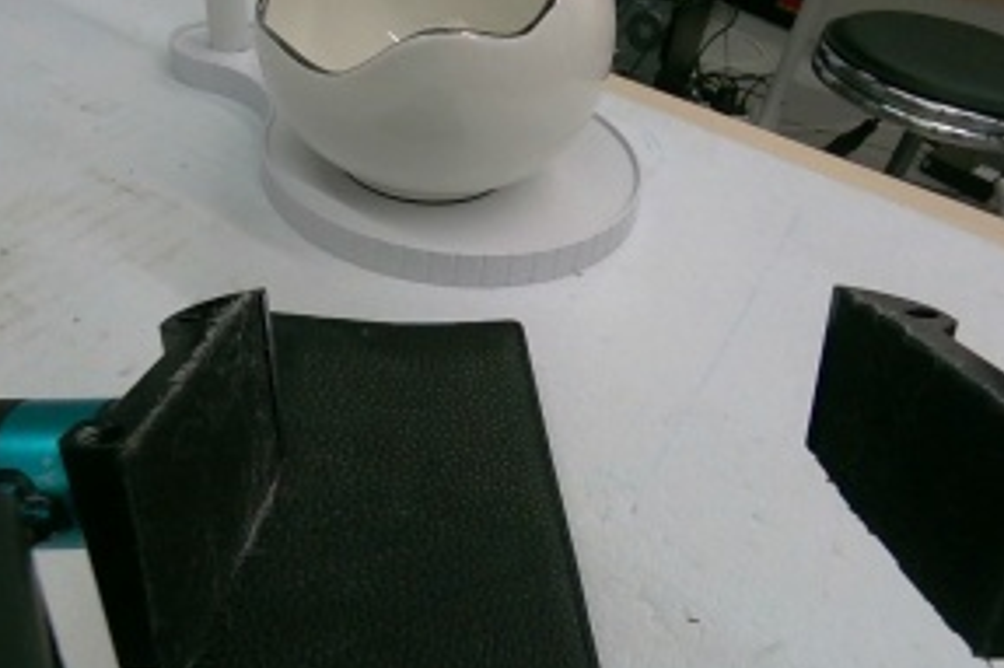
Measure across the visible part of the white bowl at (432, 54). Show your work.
True size ≈ 11.7 cm
Edge pixels: (267, 78), (603, 78)
Apparent size = 603 - 267 = 336 px
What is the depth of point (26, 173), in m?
0.307
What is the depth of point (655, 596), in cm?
20.3
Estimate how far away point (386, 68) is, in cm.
23.6
